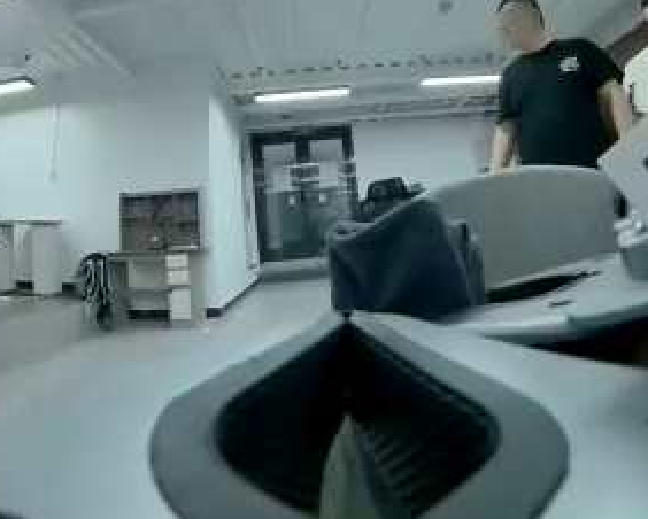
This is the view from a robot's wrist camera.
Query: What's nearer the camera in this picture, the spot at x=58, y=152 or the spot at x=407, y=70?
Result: The spot at x=58, y=152.
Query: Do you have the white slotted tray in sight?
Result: No.
